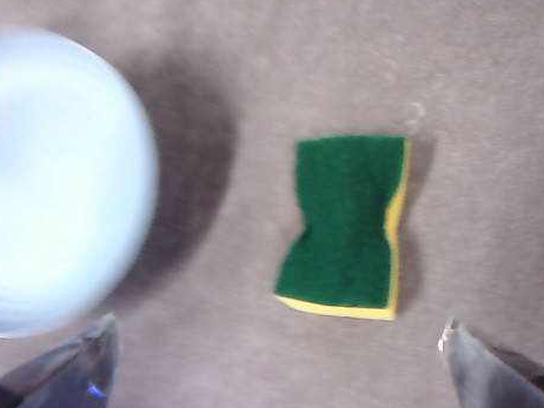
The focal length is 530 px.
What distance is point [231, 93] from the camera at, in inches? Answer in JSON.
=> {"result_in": 15.8}
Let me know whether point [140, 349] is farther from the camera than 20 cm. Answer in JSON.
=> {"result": true}
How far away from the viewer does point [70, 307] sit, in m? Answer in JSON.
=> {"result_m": 0.350}
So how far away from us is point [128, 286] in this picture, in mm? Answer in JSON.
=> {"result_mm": 379}
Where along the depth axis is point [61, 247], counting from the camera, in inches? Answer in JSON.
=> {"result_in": 15.1}
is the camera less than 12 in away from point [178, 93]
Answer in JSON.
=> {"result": false}
